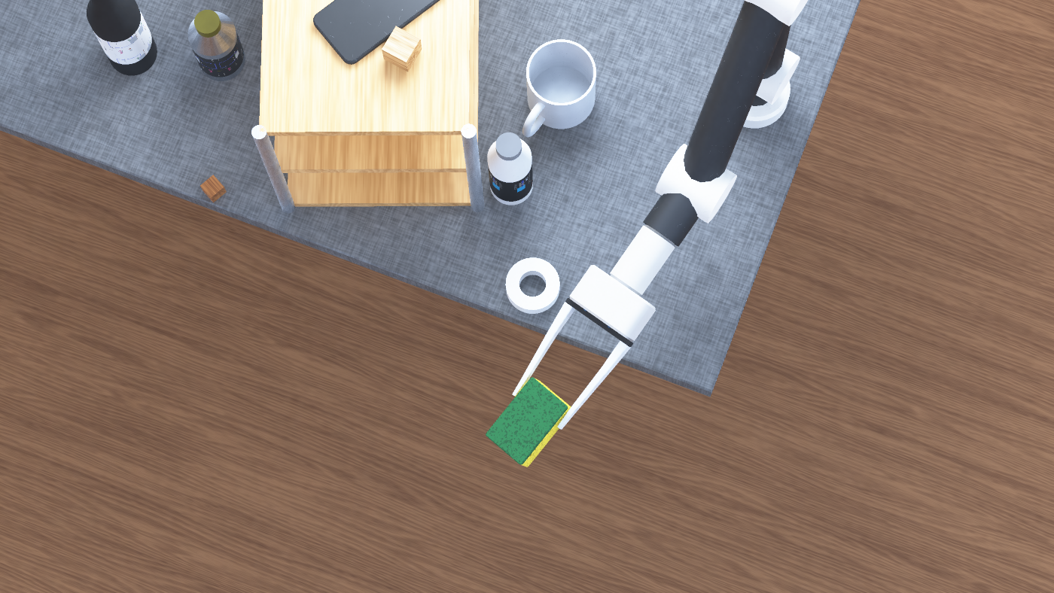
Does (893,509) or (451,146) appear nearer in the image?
(451,146)

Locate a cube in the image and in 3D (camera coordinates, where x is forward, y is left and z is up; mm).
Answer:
(401, 49), at (2535, 136, 268)

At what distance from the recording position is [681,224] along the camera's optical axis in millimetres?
2628

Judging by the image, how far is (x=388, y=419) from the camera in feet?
11.58

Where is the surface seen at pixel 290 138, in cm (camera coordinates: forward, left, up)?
(268.6, 27.1, 18.2)

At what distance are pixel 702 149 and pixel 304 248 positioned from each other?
1.15 meters

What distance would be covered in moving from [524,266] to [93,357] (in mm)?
1030

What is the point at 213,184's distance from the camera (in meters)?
2.81

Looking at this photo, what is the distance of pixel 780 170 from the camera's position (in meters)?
2.82

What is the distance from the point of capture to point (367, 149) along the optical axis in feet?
8.79

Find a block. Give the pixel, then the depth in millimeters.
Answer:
[213,188], 2805 millimeters

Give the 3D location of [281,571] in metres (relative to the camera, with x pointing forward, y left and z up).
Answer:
(3.474, 0.364, -0.409)

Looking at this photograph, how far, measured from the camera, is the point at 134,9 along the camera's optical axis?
2731 mm

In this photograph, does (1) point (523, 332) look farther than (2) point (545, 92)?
Yes

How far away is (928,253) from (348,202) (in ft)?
3.73

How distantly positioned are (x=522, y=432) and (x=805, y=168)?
113.0cm

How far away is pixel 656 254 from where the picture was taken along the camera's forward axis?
2630mm

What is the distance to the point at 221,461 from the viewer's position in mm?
3517

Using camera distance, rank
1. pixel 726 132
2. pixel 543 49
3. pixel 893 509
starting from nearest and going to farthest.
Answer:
pixel 726 132, pixel 543 49, pixel 893 509
